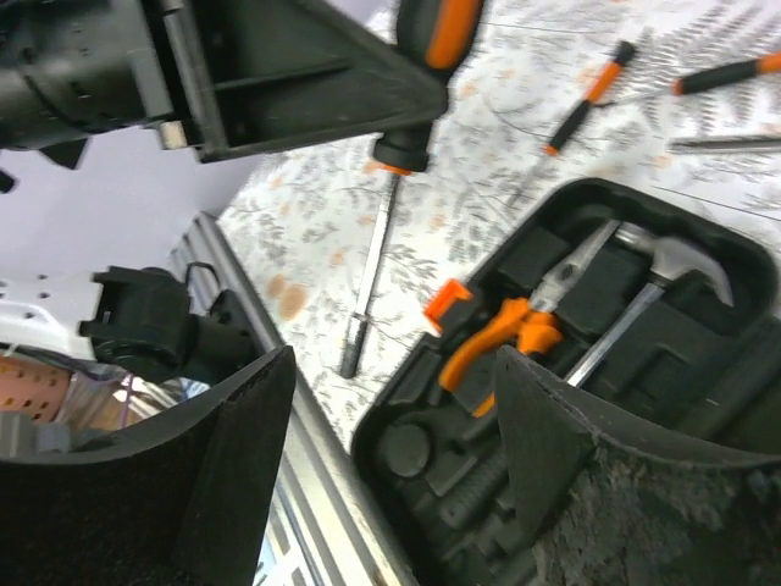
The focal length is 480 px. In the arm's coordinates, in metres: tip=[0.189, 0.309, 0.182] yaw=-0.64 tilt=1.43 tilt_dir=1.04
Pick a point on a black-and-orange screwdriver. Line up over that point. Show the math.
Black-and-orange screwdriver: pixel (727, 73)
Where the gripper would land: (582, 452)
Error right in the picture ~ 0.135 m
Error up in the picture ~ 0.207 m
Picture right, in the arm's axes = (cos(yaw), sin(yaw)) = (cos(-0.64), sin(-0.64)) = (0.802, -0.597)
Picture up, in the arm's axes = (-sin(yaw), cos(yaw)) = (0.597, 0.802)
Move = error right * picture right + error up * picture up = 0.135 * (0.802, -0.597) + 0.207 * (0.597, 0.802) = (0.232, 0.085) m
Goal = tip + move = (0.189, 0.309) + (0.232, 0.085) = (0.421, 0.394) m
Length of the move = sqrt(0.232**2 + 0.085**2) = 0.247 m
Lined up already (within 0.02 m)? 0.247 >= 0.02, so no
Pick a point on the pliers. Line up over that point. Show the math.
Pliers: pixel (527, 320)
Where the gripper would land: (582, 452)
Error right in the picture ~ -0.010 m
Error up in the picture ~ 0.075 m
Picture right, in the arm's axes = (cos(yaw), sin(yaw)) = (cos(-0.64), sin(-0.64)) = (0.802, -0.597)
Picture up, in the arm's axes = (-sin(yaw), cos(yaw)) = (0.597, 0.802)
Move = error right * picture right + error up * picture up = -0.010 * (0.802, -0.597) + 0.075 * (0.597, 0.802) = (0.037, 0.066) m
Goal = tip + move = (0.189, 0.309) + (0.037, 0.066) = (0.226, 0.375) m
Length of the move = sqrt(0.037**2 + 0.066**2) = 0.076 m
Lined up already (within 0.02 m)? 0.076 >= 0.02, so no
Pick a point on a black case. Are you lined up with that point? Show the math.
Black case: pixel (696, 366)
Where the gripper would land: (582, 452)
Error right in the picture ~ 0.069 m
Error up in the picture ~ 0.026 m
Picture right, in the arm's axes = (cos(yaw), sin(yaw)) = (cos(-0.64), sin(-0.64)) = (0.802, -0.597)
Picture up, in the arm's axes = (-sin(yaw), cos(yaw)) = (0.597, 0.802)
Move = error right * picture right + error up * picture up = 0.069 * (0.802, -0.597) + 0.026 * (0.597, 0.802) = (0.071, -0.020) m
Goal = tip + move = (0.189, 0.309) + (0.071, -0.020) = (0.260, 0.289) m
Length of the move = sqrt(0.071**2 + (-0.020)**2) = 0.074 m
Lined up (within 0.02 m)? 0.074 >= 0.02, so no
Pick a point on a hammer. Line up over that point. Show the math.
Hammer: pixel (676, 256)
Where the gripper would land: (582, 452)
Error right in the picture ~ 0.077 m
Error up in the picture ~ 0.088 m
Picture right, in the arm's axes = (cos(yaw), sin(yaw)) = (cos(-0.64), sin(-0.64)) = (0.802, -0.597)
Picture up, in the arm's axes = (-sin(yaw), cos(yaw)) = (0.597, 0.802)
Move = error right * picture right + error up * picture up = 0.077 * (0.802, -0.597) + 0.088 * (0.597, 0.802) = (0.114, 0.025) m
Goal = tip + move = (0.189, 0.309) + (0.114, 0.025) = (0.303, 0.334) m
Length of the move = sqrt(0.114**2 + 0.025**2) = 0.117 m
Lined up already (within 0.02 m)? 0.117 >= 0.02, so no
